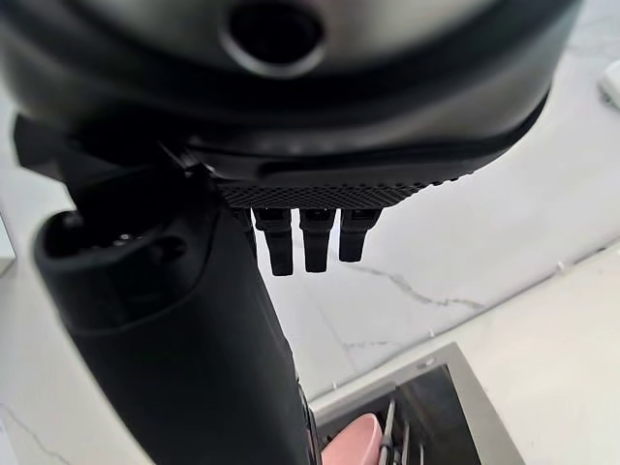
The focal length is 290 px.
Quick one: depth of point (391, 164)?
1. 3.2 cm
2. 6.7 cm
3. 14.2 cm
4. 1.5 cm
2.
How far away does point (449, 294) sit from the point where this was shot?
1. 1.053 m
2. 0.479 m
2.
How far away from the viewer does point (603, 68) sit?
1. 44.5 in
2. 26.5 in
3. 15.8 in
3.
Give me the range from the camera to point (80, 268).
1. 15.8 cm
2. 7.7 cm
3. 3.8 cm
3.
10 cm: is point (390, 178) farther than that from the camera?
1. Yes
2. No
2.
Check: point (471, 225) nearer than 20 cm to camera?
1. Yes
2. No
2.
